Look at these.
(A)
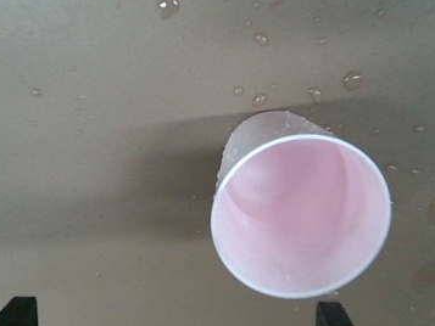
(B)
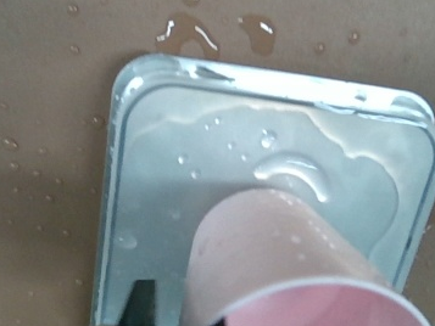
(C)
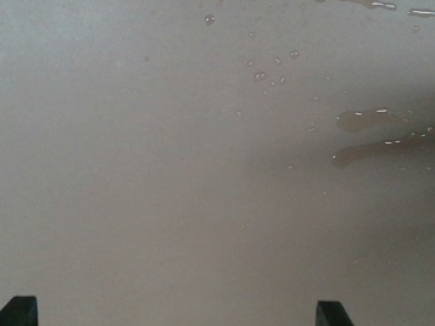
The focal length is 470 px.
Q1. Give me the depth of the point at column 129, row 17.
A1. 55.2 cm.

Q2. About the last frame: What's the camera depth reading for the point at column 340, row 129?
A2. 59.4 cm.

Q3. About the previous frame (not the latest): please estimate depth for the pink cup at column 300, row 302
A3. 20.9 cm.

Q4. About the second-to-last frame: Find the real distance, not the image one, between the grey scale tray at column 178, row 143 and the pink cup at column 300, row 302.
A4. 8.8 cm.

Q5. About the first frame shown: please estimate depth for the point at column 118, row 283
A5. 30.8 cm.

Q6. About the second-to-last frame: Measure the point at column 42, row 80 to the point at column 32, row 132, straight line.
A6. 2.6 cm.

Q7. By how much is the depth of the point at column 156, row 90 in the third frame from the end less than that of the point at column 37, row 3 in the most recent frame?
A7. 28.0 cm.

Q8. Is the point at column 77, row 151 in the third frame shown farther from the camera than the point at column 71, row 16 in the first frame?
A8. Yes.

